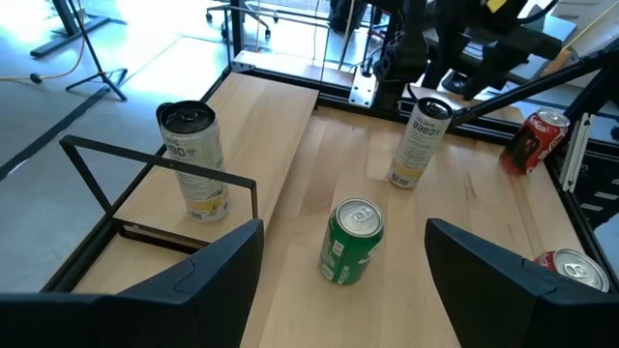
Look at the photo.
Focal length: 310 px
**The white can @ (430,115) lands on which side, left or right, if the image is flipped side-to-side?**
Left.

**If the camera panned right, would the white can @ (430,115)'s distance from the centre of the view grow?**
No.

